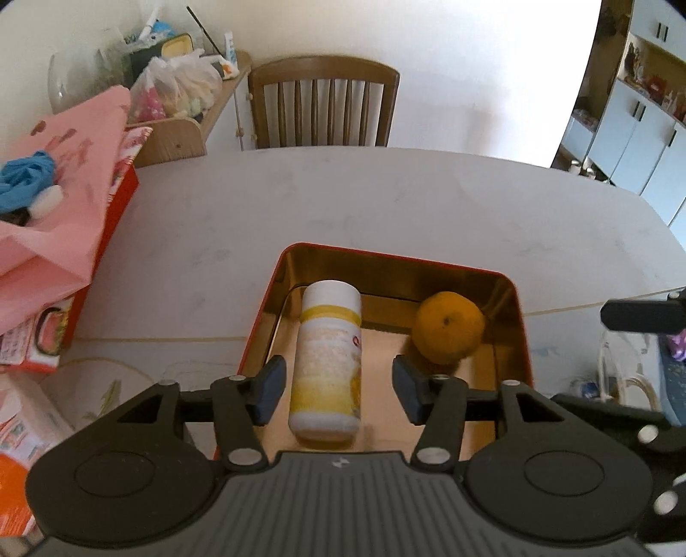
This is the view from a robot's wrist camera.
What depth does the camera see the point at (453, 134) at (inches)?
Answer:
42.1in.
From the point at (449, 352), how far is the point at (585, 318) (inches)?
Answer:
8.3in.
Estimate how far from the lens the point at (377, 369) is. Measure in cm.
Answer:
24.1cm.
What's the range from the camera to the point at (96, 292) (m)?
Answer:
0.274m.
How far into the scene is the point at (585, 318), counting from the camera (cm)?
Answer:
27.6cm.
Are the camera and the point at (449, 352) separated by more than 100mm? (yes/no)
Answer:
Yes.
